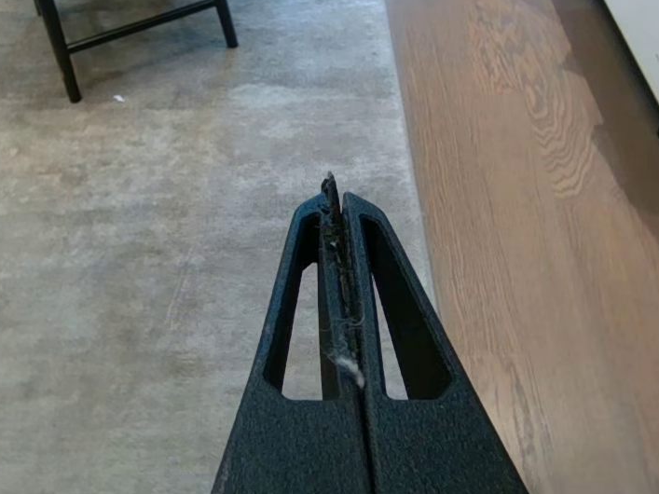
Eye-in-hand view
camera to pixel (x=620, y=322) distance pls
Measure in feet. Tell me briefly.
That's 4 ft.
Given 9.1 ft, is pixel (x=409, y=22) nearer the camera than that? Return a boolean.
True
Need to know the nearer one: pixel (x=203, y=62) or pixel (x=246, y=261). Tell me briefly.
pixel (x=246, y=261)
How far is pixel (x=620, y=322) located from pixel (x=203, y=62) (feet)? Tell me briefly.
It's about 3 ft.
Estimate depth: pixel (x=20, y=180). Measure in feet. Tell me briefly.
That's 4 ft.
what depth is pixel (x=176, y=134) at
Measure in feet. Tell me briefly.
4 ft from the camera.
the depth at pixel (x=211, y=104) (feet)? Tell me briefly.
Somewhere near 4 ft.
